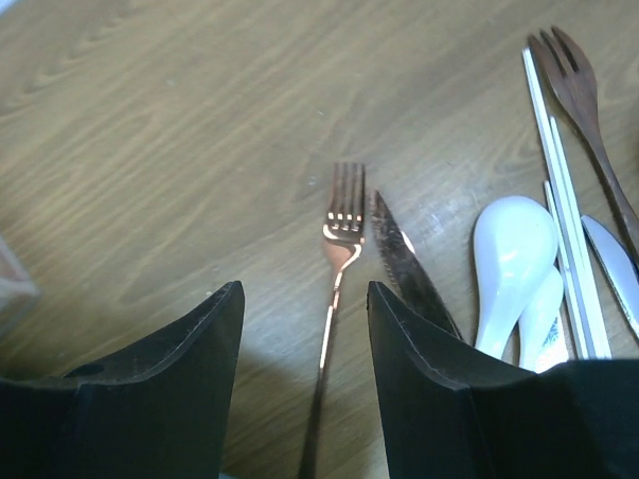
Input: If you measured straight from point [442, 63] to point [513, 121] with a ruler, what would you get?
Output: 55 millimeters.
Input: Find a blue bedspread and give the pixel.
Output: I can't answer that: there isn't a blue bedspread in the photo.
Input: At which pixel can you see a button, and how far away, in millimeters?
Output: I don't see the button anywhere in the frame.
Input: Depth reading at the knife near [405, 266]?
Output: 242 millimeters.
